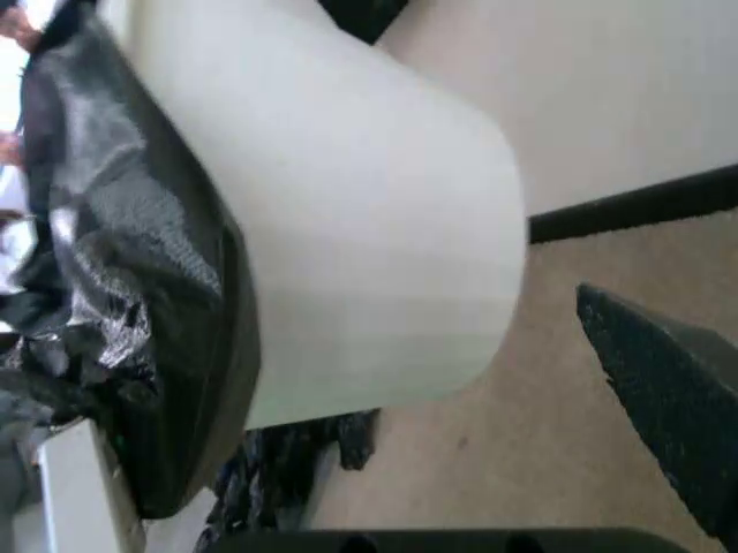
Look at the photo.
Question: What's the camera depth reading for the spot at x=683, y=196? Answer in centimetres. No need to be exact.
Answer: 49 centimetres

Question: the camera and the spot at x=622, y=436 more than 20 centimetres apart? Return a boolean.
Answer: true

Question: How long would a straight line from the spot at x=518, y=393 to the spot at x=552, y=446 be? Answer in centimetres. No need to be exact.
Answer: 9 centimetres

